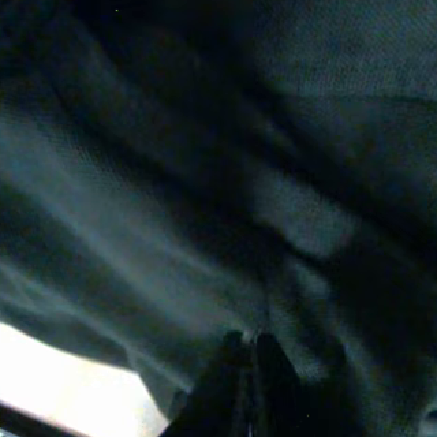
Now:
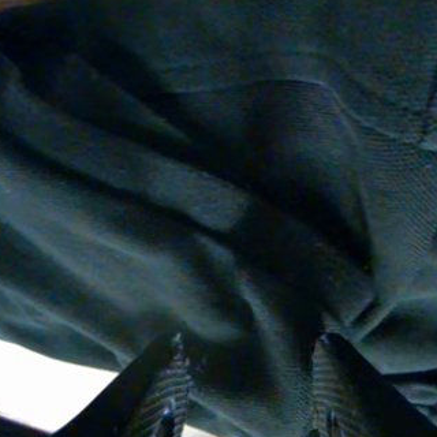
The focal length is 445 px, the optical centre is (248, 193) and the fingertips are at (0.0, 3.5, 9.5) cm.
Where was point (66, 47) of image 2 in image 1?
[145, 17]
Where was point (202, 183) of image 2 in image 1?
[306, 199]
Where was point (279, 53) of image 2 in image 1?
[423, 67]
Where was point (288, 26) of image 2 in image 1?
out of view
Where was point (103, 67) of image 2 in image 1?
[203, 50]
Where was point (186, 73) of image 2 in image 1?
[301, 70]
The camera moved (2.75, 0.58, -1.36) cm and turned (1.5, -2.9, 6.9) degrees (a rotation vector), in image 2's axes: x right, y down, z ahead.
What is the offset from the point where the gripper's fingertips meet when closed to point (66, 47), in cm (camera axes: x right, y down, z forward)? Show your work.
Match in image 1: (145, 17)
Lens distortion: small
Corrected for the turn = (145, 17) rotated by (-1.5, 2.9, -6.9) degrees = (150, 44)
Shift in x = 150 − 66 = 84 px
Pixels from centre = 150 − 248 = -98 px
Depth = (focal length × move right − pixels from centre × move ahead) / shift = (445 × 2.75 − (-98) × (-1.36)) / 84 = (1223.75 − 133.28) / 84 = 1090.47 / 84 = 13.0 cm
Right of the camera = (x − centre x) × depth / focal length = (66 − 248) × 13.0 / 445 = -5.3 cm
Down from the camera = (y − centre y) × depth / focal length = (47 − 193) × 13.0 / 445 = -4.3 cm
From the fingertips = (right, down, depth) − fingertips = (-5.3, -4.3, 13.0) − (0.0, 3.5, 9.5) = (-5.3, -7.8, 3.5) cm
Would closing now pinch that exact spot? no
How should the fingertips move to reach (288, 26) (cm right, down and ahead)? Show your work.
Match in image 1: out of view, so can't triangulate
Depth ≈ 10.4 cm
Right of the camera = (x − centre x) × depth / focal length = (288 − 248) × 10.4 / 445 = 0.9 cm
Down from the camera = (y − centre y) × depth / focal length = (26 − 193) × 10.4 / 445 = -3.9 cm
From the fingertips = (right, down, depth) − fingertips = (0.9, -3.9, 10.4) − (0.0, 3.5, 9.5) = (0.9, -7.4, 0.9) cm
Would closing now pinch that exact spot? no
